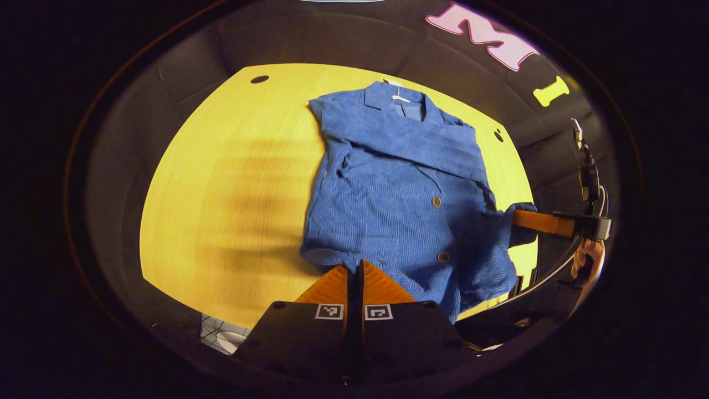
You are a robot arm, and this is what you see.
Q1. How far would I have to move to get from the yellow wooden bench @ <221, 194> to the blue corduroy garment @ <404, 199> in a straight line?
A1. Around 30.5 cm

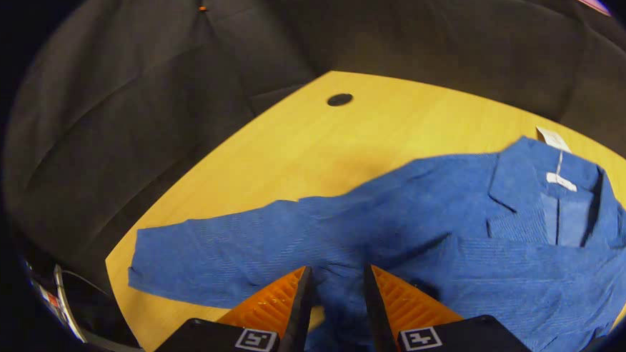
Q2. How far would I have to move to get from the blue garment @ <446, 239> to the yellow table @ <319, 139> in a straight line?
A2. Around 24.9 cm

